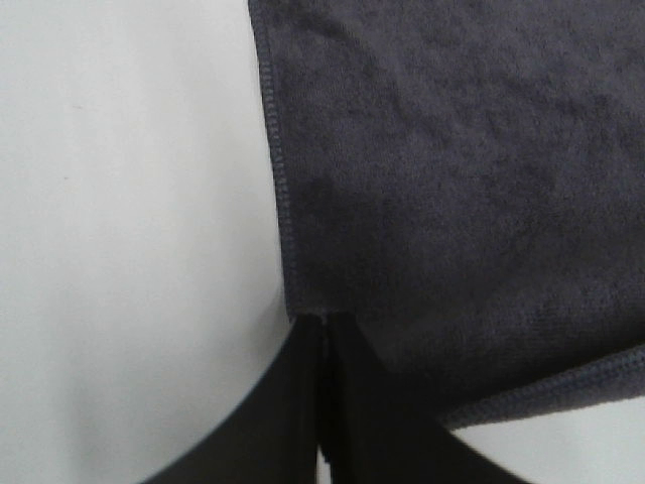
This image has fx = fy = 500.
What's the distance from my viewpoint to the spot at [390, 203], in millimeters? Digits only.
200
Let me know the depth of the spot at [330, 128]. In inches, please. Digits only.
8.2
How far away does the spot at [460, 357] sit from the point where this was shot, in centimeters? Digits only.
17.8
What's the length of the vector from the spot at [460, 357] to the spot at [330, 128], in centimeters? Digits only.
10.3
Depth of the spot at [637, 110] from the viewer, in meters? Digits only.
0.220
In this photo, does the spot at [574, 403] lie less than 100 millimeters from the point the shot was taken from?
nope
